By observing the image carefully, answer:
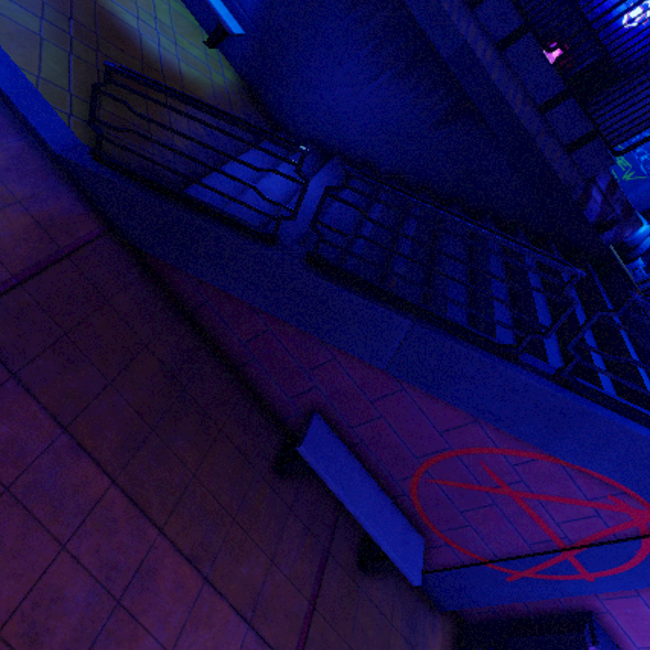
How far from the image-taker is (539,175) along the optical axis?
10417 mm

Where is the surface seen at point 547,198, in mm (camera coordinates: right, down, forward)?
(4662, -2754, 10641)

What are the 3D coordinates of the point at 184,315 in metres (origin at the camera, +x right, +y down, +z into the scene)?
(-1.90, -0.15, 6.41)

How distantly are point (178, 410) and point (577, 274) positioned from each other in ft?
14.8

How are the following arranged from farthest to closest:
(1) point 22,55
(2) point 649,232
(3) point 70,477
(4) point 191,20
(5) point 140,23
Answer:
(2) point 649,232 > (4) point 191,20 > (5) point 140,23 > (1) point 22,55 > (3) point 70,477

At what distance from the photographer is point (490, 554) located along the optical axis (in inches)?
289

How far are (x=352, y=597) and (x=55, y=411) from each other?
14.8 ft

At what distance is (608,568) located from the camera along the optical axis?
6.84 meters

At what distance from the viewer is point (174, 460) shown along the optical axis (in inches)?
214

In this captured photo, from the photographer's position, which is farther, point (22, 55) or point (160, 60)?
point (160, 60)

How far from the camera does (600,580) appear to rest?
6987 millimetres

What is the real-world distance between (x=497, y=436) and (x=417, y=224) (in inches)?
171

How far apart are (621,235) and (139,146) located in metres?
10.6

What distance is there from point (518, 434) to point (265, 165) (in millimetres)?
6566

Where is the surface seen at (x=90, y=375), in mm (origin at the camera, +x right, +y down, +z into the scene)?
(-2480, 512, 4996)

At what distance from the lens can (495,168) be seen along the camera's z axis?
10580 mm

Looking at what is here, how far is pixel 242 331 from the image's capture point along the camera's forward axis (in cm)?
638

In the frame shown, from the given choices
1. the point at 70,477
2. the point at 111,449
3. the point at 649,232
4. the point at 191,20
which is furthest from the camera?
the point at 649,232

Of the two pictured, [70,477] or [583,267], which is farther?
[583,267]

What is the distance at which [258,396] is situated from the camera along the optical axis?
22.7ft

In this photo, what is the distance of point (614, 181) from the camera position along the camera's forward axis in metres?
11.0

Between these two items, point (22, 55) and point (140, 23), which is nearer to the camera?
point (22, 55)

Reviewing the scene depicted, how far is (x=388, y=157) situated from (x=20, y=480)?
31.1 feet
